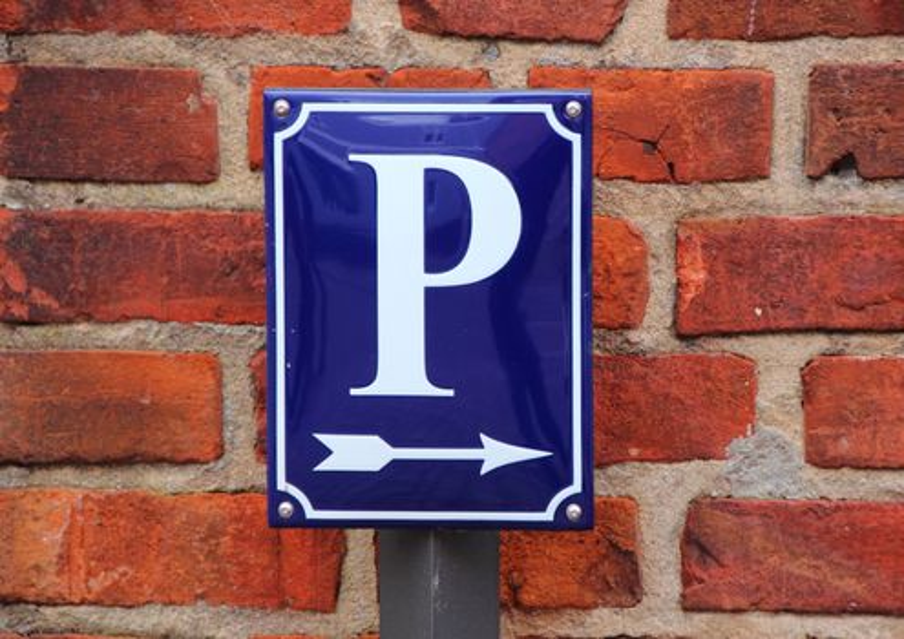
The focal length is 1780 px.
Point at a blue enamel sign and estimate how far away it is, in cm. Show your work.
Position in the image: (430, 309)
Edges: (422, 94), (433, 524)
Apparent size = √((433 − 422)² + (524 − 94)²) = 430 px
Real size ≈ 19.3 cm
Depth = focal length × real size / apparent size = 1780 × 19.3 / 430 = 79.9 cm
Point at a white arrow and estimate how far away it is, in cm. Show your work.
Position in the image: (386, 453)
Edges: (320, 462), (550, 453)
Apparent size = √((550 − 320)² + (462 − 453)²) = 230 px
Real size ≈ 10.3 cm
Depth = focal length × real size / apparent size = 1780 × 10.3 / 230 = 79.7 cm
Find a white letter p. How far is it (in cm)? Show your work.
Position in the image: (411, 261)
Edges: (388, 393), (457, 157)
Apparent size = √((457 − 388)² + (393 − 157)²) = 246 px
Real size ≈ 10.9 cm
Depth = focal length × real size / apparent size = 1780 × 10.9 / 246 = 78.9 cm
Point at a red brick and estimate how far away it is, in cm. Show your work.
Position in the image: (346, 83)
Edges: (249, 103), (483, 70)
Apparent size = √((483 − 249)² + (103 − 70)²) = 236 px
Real size ≈ 12.4 cm
Depth = focal length × real size / apparent size = 1780 × 12.4 / 236 = 93.5 cm
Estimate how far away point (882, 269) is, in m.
0.927
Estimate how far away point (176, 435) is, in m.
0.942
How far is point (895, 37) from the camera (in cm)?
92.5
